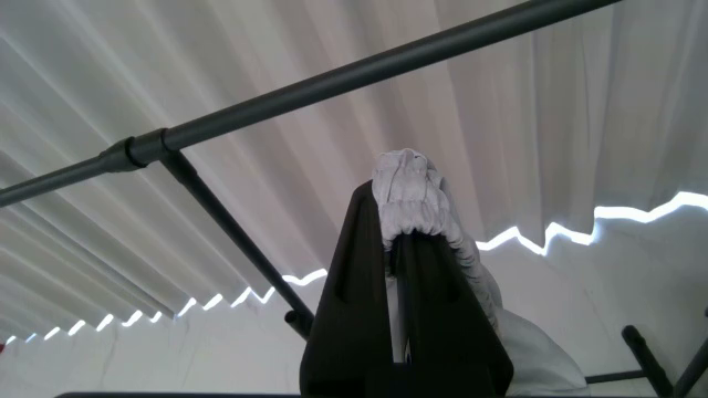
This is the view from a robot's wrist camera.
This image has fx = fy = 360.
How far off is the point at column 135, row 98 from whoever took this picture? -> That's 3.4 feet.
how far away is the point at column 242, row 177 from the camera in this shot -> It's about 4.0 feet away.
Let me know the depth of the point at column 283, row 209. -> I'd estimate 4.3 feet.
